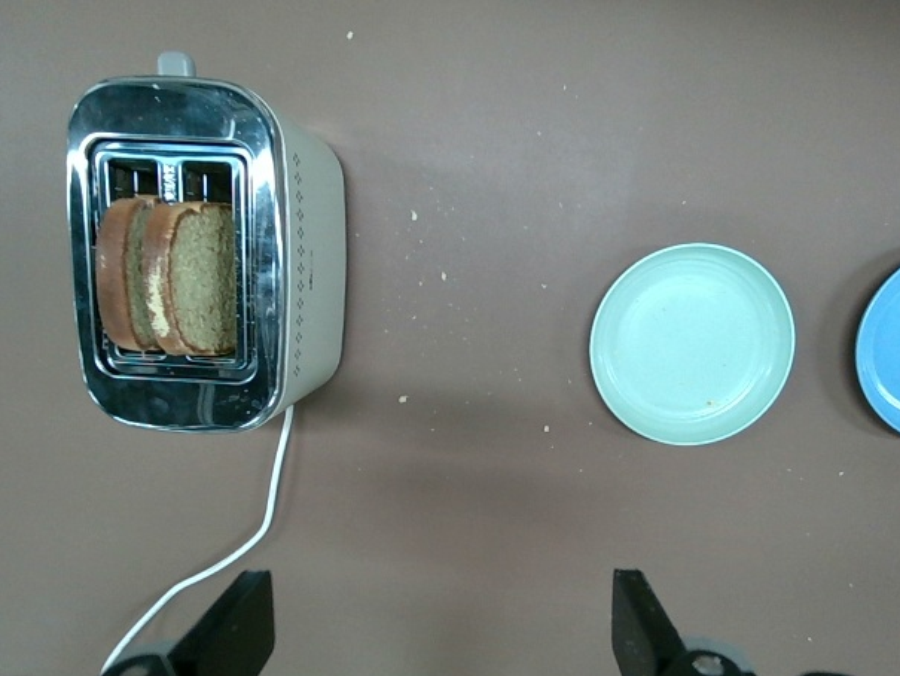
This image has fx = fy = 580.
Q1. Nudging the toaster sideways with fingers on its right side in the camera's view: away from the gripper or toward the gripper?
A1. away from the gripper

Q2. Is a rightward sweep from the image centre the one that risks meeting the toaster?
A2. no

